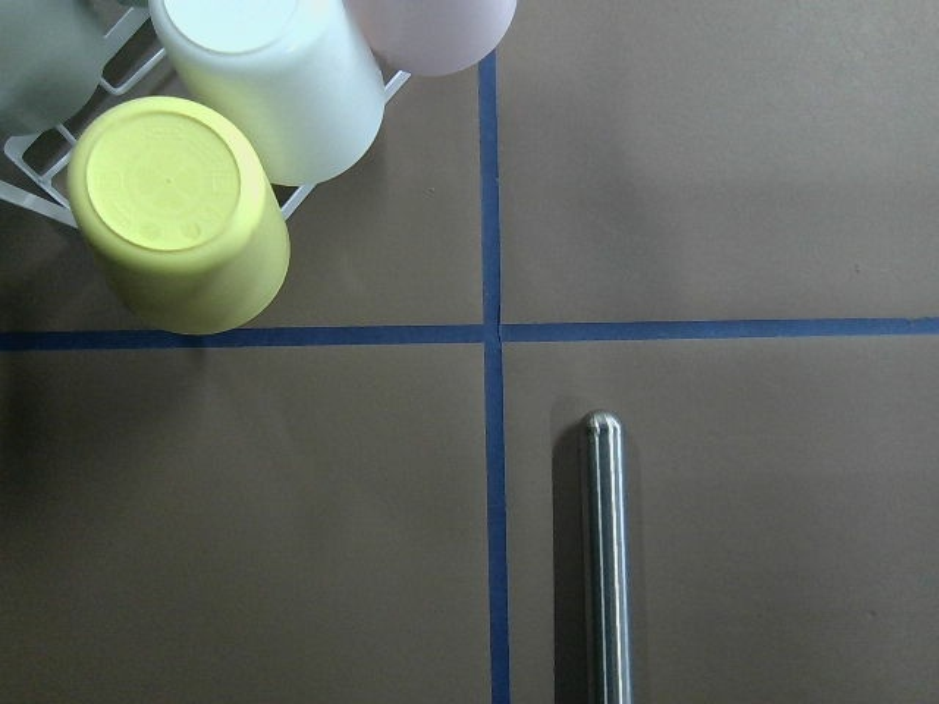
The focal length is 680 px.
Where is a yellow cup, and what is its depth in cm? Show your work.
Position in the image: (173, 204)
Edges: (95, 257), (264, 173)
Apparent span = sqrt((264 - 95)**2 + (257 - 173)**2) = 189 px
True span ~ 5.8 cm
Distance from the camera = focal length * true span / apparent span = 680 * 5.8 / 189 = 20.9 cm
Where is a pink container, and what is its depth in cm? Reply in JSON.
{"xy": [426, 37], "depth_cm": 26.9}
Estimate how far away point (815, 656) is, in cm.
37.2
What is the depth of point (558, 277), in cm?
37.2
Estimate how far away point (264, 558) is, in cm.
35.8
